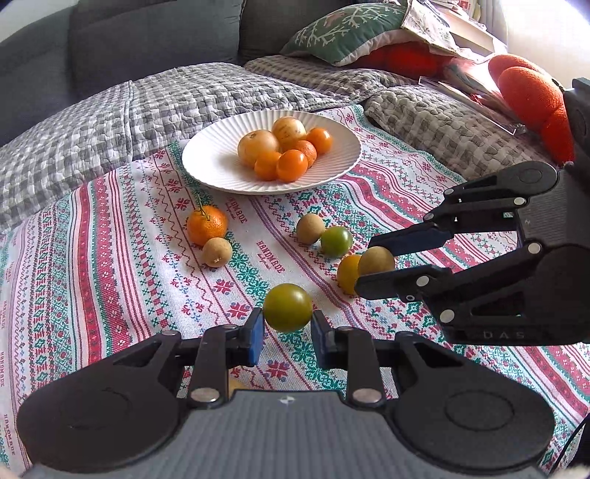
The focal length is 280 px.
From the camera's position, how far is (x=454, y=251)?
243 millimetres

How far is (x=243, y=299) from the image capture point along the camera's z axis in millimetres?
213

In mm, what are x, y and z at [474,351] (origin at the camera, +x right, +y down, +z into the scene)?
(146, 77, 167)

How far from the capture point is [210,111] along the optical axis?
38.8cm

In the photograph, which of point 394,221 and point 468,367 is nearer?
point 468,367

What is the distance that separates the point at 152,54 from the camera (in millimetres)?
594

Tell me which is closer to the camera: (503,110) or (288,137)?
(288,137)

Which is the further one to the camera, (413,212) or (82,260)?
(413,212)

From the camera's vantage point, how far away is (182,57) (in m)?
0.642

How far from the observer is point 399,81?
50.6 cm

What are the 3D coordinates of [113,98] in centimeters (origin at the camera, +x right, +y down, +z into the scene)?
(-42.2, -37.5, 49.4)

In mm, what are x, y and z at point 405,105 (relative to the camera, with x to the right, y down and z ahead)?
(209, -259, 402)

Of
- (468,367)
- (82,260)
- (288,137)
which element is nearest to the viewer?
(468,367)

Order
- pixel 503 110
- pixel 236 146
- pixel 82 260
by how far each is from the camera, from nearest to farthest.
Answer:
pixel 82 260
pixel 236 146
pixel 503 110

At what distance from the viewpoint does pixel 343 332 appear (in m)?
0.107

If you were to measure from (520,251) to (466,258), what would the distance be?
0.157m

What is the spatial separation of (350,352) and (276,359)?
10.8 centimetres

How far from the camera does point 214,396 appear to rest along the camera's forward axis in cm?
5.9

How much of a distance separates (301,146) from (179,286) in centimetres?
19.6

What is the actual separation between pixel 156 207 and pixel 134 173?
0.087 m

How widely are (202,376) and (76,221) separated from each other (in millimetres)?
324

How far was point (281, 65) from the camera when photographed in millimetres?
656

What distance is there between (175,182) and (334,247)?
0.212m
